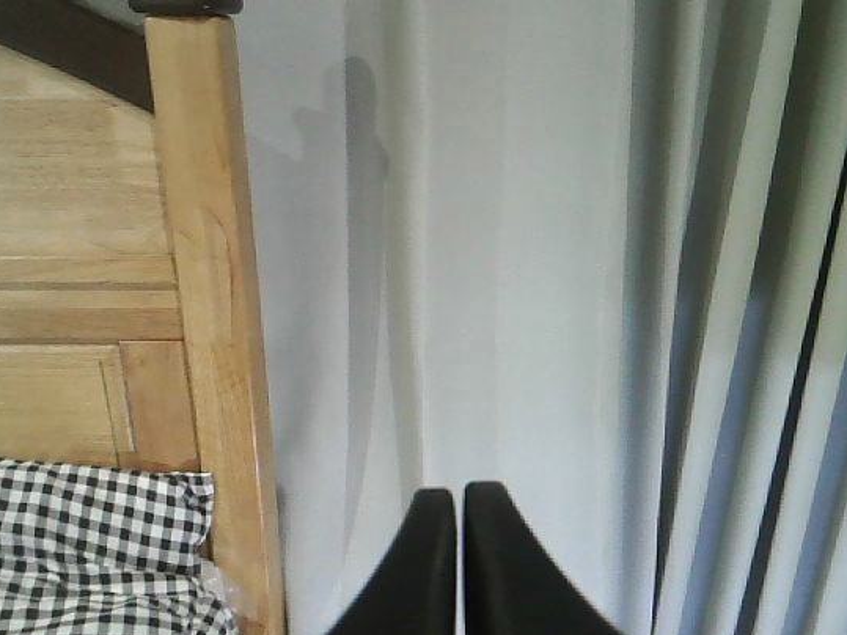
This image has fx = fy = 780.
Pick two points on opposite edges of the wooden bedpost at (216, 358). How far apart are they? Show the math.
Physical size ≈ 7.2 cm
Opposite edges: (188, 362), (263, 354)
Size in the image = √((263 - 188)² + (362 - 354)²) = 75 px
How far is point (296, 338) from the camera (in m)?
0.89
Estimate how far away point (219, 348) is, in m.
0.75
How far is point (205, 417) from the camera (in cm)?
77.5
